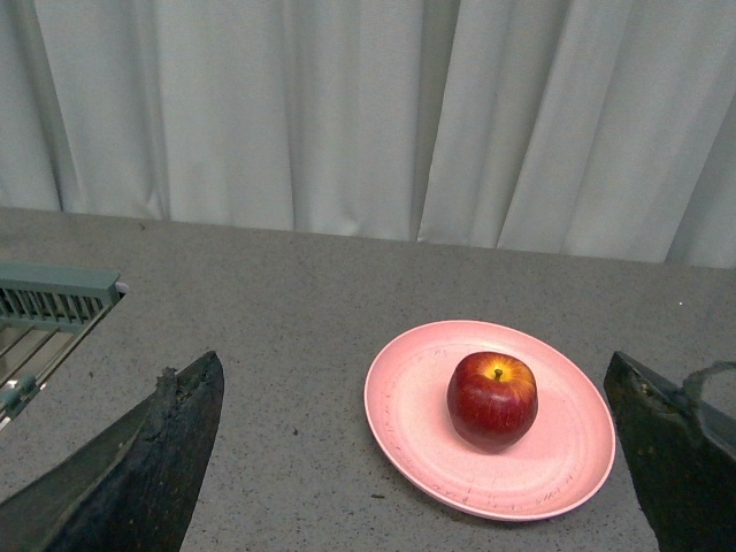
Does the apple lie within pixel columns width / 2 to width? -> yes
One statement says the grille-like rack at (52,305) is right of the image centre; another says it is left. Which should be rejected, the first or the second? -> the first
